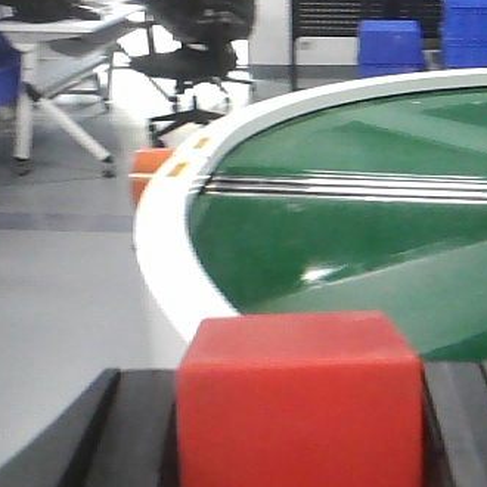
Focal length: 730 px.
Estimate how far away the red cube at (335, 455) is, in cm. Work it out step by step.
Physical size ≈ 3.5 cm
Edges: (179, 461), (424, 453)
Size in the image = √((424 - 179)² + (461 - 453)²) = 245 px
Distance = focal length × physical size / size in the image = 730 × 3.5 / 245 = 10.4 cm
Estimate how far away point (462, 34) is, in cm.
374.8
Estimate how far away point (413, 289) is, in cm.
84.9
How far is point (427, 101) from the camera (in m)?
1.73
